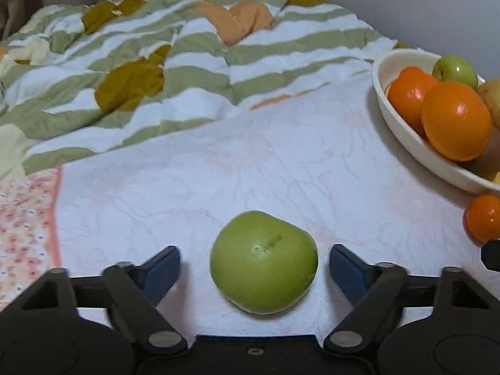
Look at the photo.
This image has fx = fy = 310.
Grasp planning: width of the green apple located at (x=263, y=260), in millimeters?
It measures about 50 millimeters.

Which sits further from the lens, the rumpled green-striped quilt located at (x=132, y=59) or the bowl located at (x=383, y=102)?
That's the rumpled green-striped quilt.

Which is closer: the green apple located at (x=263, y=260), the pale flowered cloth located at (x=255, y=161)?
The green apple.

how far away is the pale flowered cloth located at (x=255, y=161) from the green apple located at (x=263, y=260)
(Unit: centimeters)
About 10.3 centimeters, straight-line.

